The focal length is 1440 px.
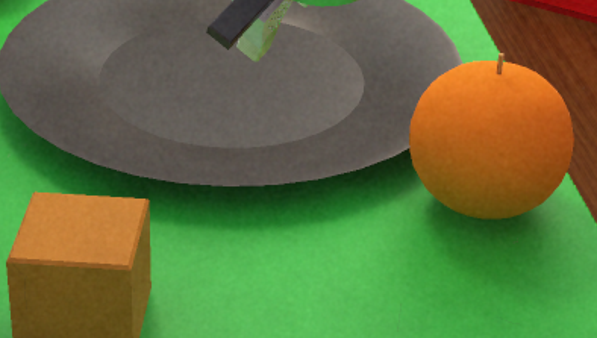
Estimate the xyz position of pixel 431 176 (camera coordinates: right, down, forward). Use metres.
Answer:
(0.061, 0.003, 0.666)

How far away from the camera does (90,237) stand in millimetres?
582

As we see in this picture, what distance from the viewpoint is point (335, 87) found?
30.84 inches

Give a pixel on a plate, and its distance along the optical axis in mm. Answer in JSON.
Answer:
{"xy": [206, 102], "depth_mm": 765}

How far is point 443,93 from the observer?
663 mm

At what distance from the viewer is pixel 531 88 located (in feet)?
2.158

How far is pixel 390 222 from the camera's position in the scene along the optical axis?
0.685 meters

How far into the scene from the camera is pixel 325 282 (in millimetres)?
644

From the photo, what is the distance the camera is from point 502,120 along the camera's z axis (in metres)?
0.646

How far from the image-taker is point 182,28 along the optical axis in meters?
0.835

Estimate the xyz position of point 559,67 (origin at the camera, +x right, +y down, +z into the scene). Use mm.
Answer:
(395, -154, 2172)
